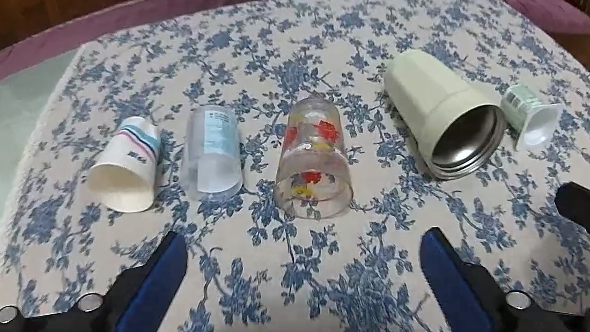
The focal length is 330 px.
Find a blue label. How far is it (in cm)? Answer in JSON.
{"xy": [213, 150], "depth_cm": 28.0}
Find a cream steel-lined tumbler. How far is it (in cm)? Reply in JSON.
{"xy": [443, 114], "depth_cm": 26.6}
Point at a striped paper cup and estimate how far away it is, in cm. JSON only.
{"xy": [127, 164], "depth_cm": 27.0}
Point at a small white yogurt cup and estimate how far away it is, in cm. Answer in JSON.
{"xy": [532, 114], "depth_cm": 29.9}
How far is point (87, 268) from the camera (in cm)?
25.4
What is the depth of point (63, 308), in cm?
22.3
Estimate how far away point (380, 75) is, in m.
0.434
